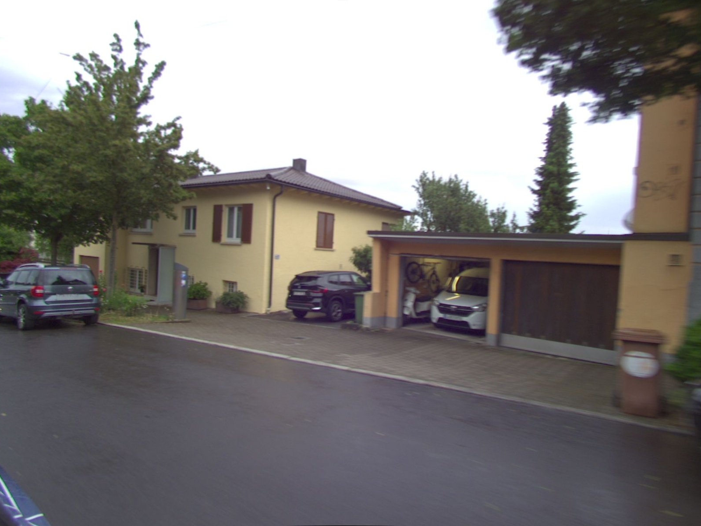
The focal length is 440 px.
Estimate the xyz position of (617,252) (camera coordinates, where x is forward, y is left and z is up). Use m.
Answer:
(9.22, -5.60, 0.22)

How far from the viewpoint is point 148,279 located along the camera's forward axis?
2063 centimetres

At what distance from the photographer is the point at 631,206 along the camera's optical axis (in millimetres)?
9816

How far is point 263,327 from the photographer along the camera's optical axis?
13.1 m

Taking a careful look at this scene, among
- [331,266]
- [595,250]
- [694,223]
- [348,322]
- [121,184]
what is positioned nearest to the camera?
[694,223]

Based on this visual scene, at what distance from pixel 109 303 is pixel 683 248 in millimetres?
15247

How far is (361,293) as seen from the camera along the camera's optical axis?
42.1ft

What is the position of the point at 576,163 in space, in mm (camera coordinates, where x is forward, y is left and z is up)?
(20987, -10793, 4600)

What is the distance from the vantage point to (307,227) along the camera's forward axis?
1809 centimetres

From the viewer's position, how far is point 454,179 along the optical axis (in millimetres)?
22036

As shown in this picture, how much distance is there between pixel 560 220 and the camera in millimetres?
21370

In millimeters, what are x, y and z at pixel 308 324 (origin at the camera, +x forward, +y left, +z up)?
(13523, 1316, -1856)

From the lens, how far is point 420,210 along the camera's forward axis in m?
23.5

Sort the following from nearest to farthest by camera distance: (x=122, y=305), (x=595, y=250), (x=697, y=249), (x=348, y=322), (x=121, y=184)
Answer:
(x=697, y=249) < (x=595, y=250) < (x=348, y=322) < (x=122, y=305) < (x=121, y=184)

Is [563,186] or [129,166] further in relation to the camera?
[563,186]

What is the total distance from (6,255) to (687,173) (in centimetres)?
4231

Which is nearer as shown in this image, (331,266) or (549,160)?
(331,266)

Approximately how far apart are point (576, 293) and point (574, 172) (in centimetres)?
1386

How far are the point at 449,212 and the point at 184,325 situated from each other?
42.6 ft

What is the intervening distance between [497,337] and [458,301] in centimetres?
156

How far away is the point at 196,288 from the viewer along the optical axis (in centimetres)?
1752

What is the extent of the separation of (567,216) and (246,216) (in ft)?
49.5
